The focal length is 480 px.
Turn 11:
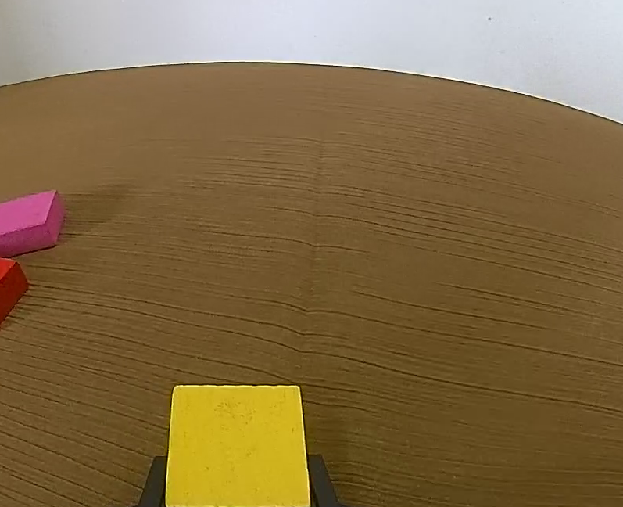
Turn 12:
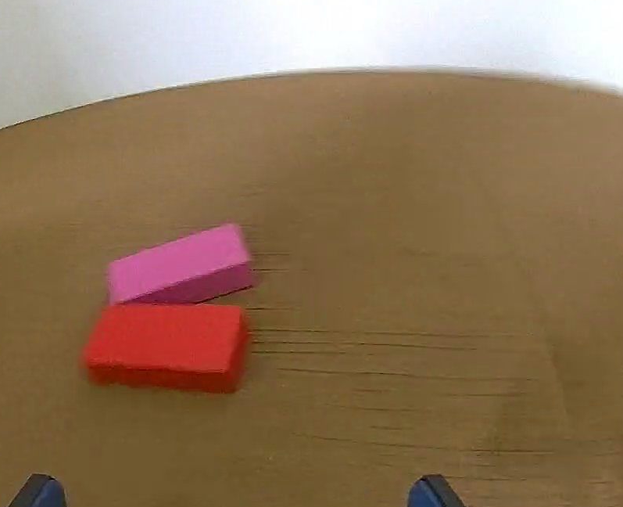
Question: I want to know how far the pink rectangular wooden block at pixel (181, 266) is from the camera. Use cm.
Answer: 19.4 centimetres.

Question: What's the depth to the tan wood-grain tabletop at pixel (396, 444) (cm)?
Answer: 15.3 centimetres.

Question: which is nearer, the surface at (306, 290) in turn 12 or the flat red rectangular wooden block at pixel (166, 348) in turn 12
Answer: The flat red rectangular wooden block at pixel (166, 348) in turn 12.

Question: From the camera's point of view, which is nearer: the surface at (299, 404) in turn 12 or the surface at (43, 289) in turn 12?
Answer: The surface at (299, 404) in turn 12.

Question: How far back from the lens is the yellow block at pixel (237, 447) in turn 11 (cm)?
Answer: 9.8 centimetres.

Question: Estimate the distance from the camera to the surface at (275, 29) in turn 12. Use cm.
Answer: 41.7 centimetres.

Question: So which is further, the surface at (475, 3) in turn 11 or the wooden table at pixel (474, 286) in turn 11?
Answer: The surface at (475, 3) in turn 11.

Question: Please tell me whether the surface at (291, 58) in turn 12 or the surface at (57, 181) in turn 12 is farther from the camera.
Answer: The surface at (291, 58) in turn 12.

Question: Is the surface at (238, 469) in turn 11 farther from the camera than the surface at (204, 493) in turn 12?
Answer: No.

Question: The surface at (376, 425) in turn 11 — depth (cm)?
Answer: 15.8 centimetres.

